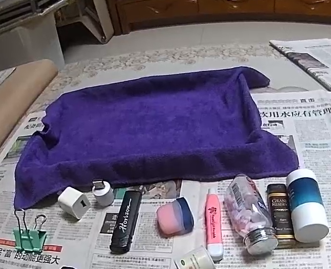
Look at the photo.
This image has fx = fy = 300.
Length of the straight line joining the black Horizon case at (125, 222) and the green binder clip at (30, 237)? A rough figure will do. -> The 3D distance between the black Horizon case at (125, 222) and the green binder clip at (30, 237) comes to 0.13 meters.
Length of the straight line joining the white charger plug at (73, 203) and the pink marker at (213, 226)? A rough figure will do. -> The 3D distance between the white charger plug at (73, 203) and the pink marker at (213, 226) comes to 0.16 meters.
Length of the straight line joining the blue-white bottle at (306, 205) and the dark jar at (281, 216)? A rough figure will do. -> The 3D distance between the blue-white bottle at (306, 205) and the dark jar at (281, 216) comes to 0.03 meters.
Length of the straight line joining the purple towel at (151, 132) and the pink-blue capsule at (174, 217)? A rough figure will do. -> The 3D distance between the purple towel at (151, 132) and the pink-blue capsule at (174, 217) comes to 0.17 meters.
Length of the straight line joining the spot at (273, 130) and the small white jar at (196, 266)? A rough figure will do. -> The 3D distance between the spot at (273, 130) and the small white jar at (196, 266) comes to 0.25 meters.
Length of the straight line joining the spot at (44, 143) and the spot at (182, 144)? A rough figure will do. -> The 3D distance between the spot at (44, 143) and the spot at (182, 144) comes to 0.22 meters.
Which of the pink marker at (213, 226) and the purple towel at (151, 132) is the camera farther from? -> Between the pink marker at (213, 226) and the purple towel at (151, 132), the more distant from the lens is the purple towel.
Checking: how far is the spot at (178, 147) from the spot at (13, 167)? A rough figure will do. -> The distance separating the spot at (178, 147) and the spot at (13, 167) is roughly 0.29 meters.
